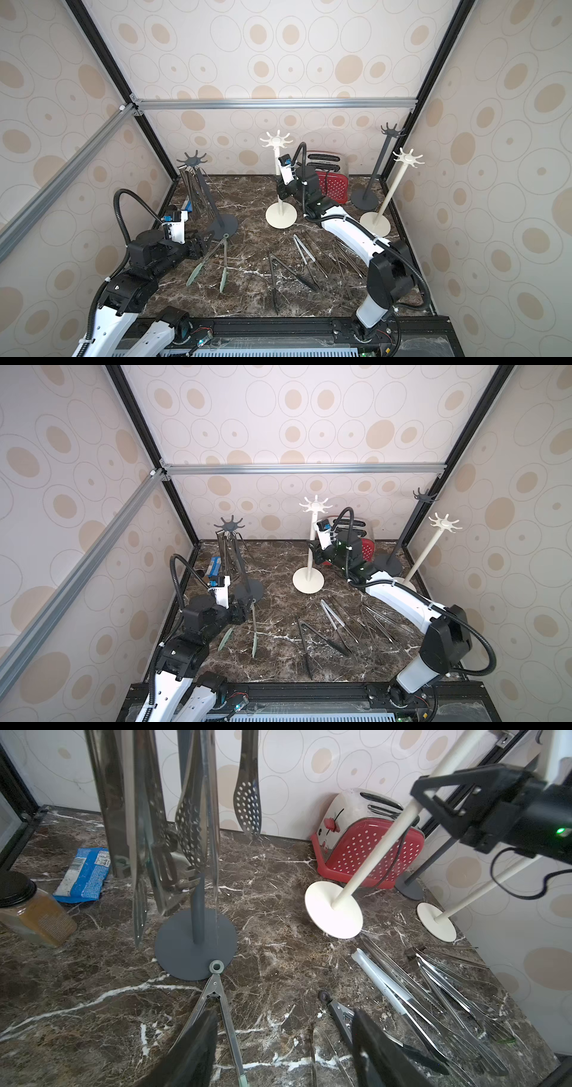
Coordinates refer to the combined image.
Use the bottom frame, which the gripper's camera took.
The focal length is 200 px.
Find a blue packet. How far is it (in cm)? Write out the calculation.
Location: (85, 876)
Opposite edges: (72, 904), (103, 848)
Apparent size = √((103 - 72)² + (904 - 848)²) = 64 px
Physical size ≈ 12.4 cm
Distance = focal length · physical size / apparent size = 200 · 12.4 / 64 = 38.8 cm
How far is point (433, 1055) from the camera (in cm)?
37.7
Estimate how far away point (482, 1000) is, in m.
0.513
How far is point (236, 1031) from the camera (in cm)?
31.0
